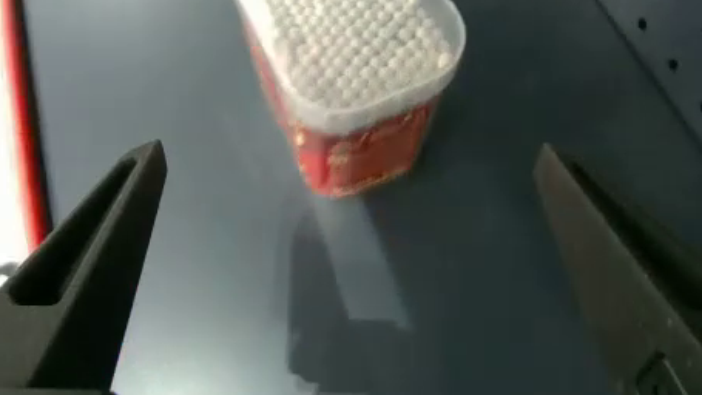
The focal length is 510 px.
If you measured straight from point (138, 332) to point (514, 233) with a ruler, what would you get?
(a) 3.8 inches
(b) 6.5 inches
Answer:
(b)
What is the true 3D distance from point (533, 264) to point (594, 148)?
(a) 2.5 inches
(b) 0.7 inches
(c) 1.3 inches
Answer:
(a)
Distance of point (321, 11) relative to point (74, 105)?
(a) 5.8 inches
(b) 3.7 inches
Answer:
(a)
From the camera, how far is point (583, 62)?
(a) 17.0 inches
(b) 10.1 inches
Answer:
(b)
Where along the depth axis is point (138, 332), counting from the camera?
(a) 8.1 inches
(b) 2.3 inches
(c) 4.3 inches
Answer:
(a)
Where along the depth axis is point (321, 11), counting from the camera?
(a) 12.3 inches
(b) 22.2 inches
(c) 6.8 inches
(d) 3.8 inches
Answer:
(c)
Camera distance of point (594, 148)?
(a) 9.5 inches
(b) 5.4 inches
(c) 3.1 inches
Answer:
(a)
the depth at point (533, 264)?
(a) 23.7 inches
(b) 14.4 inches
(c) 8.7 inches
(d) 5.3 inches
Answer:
(c)
